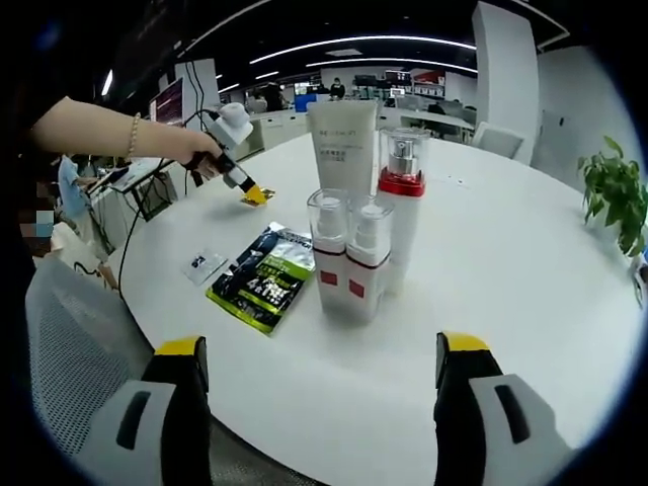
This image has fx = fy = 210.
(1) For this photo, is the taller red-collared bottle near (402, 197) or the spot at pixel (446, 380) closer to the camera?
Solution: It's the spot at pixel (446, 380).
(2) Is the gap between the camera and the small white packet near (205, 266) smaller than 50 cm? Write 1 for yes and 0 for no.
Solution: 1
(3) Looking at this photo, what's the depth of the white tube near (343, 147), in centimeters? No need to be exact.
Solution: I'd say 16 cm.
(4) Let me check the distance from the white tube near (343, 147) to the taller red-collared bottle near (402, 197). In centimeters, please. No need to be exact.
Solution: The distance is about 6 cm.
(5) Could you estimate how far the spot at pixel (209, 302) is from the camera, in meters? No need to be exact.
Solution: 0.24 m from the camera.
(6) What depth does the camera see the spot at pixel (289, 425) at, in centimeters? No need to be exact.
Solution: 13 cm or so.
